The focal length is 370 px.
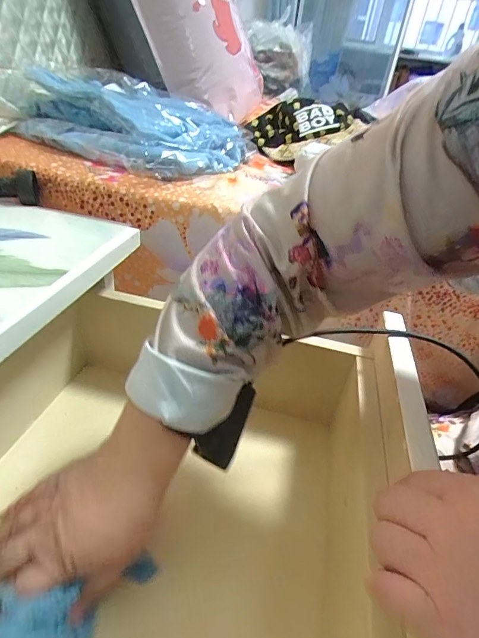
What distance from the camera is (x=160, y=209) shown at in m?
0.469

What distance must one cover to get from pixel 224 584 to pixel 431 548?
0.228 m

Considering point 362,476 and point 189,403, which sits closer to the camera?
point 189,403

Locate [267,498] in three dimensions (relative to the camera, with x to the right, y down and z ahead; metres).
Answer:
(0.027, 0.175, 0.363)

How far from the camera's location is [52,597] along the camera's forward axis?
0.790 feet

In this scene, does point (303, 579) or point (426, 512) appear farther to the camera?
point (303, 579)

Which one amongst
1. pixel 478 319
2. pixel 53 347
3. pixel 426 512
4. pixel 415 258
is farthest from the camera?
pixel 478 319

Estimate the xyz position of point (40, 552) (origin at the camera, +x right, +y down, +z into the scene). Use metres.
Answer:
(-0.132, 0.156, 0.248)

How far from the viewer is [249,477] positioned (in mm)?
375

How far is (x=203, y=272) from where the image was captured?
26.6cm

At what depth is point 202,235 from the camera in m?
0.468

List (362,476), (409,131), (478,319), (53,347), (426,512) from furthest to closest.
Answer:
(478,319)
(53,347)
(362,476)
(409,131)
(426,512)

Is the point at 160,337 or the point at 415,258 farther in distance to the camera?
the point at 160,337

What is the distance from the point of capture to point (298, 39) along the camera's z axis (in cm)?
218.1

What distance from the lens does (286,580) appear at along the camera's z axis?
32.4cm

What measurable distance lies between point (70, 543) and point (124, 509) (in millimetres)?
37

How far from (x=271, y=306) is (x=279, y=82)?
91.34 inches

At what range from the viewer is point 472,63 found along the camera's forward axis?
0.599 feet

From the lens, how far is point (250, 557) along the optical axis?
1.103 feet

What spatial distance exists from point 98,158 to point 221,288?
0.378 m

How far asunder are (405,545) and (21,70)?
2.711 ft

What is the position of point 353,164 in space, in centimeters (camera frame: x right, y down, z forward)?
(6.9, -9.4, 22.8)

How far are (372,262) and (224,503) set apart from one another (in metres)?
0.265
